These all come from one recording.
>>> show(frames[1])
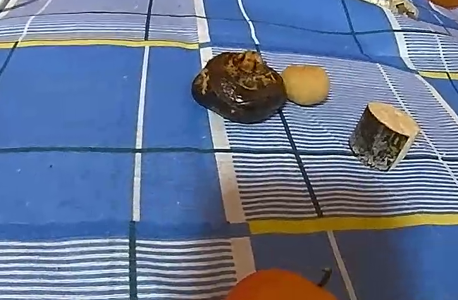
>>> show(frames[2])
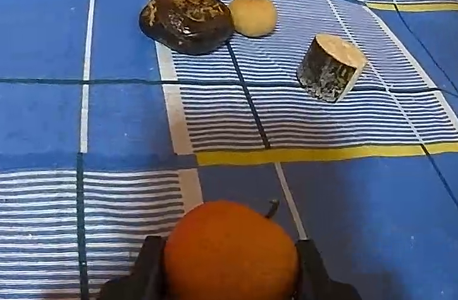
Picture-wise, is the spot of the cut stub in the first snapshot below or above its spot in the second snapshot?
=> below
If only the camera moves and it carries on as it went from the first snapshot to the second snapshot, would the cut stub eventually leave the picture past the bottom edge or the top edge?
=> the top edge
